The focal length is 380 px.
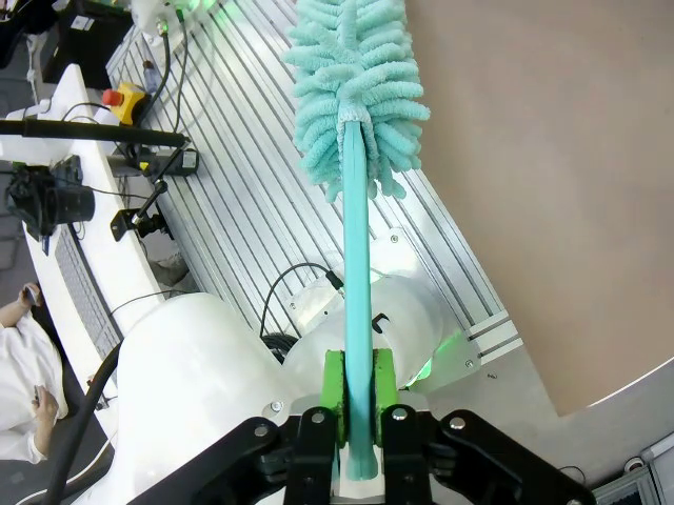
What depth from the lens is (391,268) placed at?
21.73 inches

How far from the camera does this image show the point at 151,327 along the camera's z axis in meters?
0.230

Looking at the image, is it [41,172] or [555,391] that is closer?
[555,391]

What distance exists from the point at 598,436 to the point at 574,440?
9.7 centimetres

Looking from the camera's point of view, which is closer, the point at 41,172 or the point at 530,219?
the point at 530,219

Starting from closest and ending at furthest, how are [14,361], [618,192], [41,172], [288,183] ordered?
1. [618,192]
2. [288,183]
3. [41,172]
4. [14,361]

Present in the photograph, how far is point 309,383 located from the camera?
0.320 metres

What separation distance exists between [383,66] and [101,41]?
218.1cm

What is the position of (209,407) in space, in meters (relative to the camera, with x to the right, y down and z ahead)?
(-0.077, 0.089, 0.211)

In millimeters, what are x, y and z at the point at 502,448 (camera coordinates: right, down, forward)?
(44, 50, 86)

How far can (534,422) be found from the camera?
1136 mm

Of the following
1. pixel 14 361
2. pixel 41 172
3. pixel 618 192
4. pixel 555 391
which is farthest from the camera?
pixel 14 361

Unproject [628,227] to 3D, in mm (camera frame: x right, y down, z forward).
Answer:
(286, -33, 293)

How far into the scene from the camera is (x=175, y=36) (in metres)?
0.648

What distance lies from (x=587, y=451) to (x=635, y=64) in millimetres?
1354

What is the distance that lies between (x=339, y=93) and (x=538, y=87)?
0.281 m

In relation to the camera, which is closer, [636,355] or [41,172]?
[636,355]

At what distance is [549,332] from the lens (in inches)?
13.52

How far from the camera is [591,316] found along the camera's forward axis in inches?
12.63

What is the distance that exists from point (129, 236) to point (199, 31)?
44.5cm

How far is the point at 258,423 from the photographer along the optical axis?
101mm

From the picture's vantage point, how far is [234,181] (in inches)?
25.99

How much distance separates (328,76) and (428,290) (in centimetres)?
43.4
